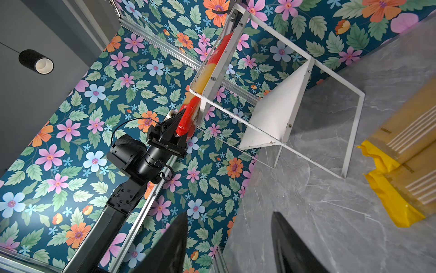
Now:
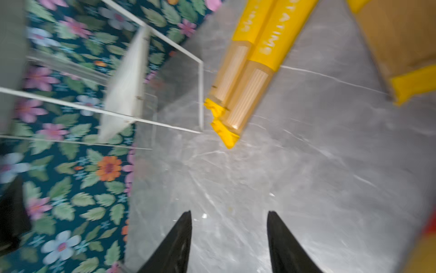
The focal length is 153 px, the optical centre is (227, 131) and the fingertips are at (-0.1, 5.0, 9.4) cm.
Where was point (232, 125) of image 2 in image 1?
[414, 195]
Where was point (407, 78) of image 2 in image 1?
out of view
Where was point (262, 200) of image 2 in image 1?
out of view
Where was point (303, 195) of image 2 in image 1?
out of view
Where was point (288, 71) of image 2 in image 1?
out of view
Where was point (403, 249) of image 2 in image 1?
out of view
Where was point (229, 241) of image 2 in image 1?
out of view
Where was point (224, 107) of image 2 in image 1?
[401, 162]
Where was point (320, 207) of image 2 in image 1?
out of view
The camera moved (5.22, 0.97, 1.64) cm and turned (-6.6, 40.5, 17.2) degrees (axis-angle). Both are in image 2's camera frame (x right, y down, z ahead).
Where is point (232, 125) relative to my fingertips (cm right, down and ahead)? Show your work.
Match in image 1: (414, 195)
Lens distortion: small
Corrected for the turn = (414, 195) rotated by (6.6, -40.5, -17.2) degrees = (258, 133)
Disparity in x = 258 − 232 = 26 px
Pixels from centre = 258 − 227 = 31 px
Depth = (focal length × move right − pixels from centre × move ahead) ÷ disparity = (153 × 5.22 − 31 × 1.64) ÷ 26 = (798.66 − 50.84) ÷ 26 = 747.82 ÷ 26 = 28.8 cm
Right of the camera = (x − centre x) × depth ÷ focal length = (232 − 227) × 28.8 ÷ 153 = 0.9 cm
Down from the camera = (y − centre y) × depth ÷ focal length = (125 − 131) × 28.8 ÷ 153 = -1.1 cm
From the fingertips = (right, down, depth) − fingertips = (0.9, -1.1, 28.8) − (-0.1, 5.0, 9.4) = (1.0, -6.1, 19.4) cm
Between the fingers? no
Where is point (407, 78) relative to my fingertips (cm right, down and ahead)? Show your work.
Match in image 1: out of view, so can't triangulate
Depth ≈ 15.0 cm
Right of the camera ≈ 17.6 cm
Down from the camera ≈ -4.9 cm
From the fingertips = (right, down, depth) − fingertips = (17.6, -4.9, 15.0) − (-0.1, 5.0, 9.4) = (17.7, -9.9, 5.6) cm
Between the fingers? no
